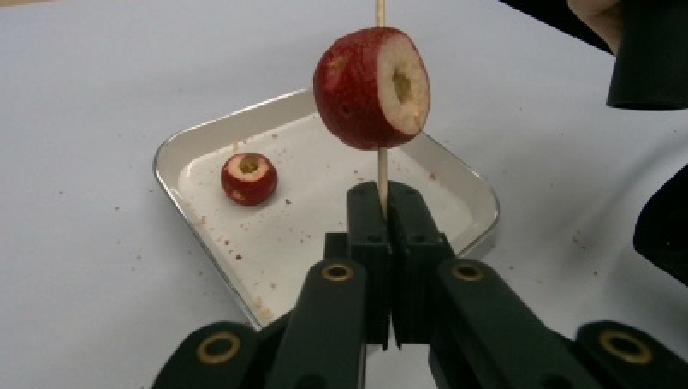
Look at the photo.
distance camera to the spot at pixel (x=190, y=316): 0.160 m
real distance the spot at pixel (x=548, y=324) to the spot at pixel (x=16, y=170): 0.289 m
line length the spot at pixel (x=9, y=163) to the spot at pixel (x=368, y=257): 0.230 m
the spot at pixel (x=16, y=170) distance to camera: 0.198 m
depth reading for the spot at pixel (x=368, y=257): 0.075 m
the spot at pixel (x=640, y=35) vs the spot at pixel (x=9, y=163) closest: the spot at pixel (x=640, y=35)
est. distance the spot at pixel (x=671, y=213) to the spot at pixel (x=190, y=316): 0.229 m
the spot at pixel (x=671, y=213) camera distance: 0.178 m
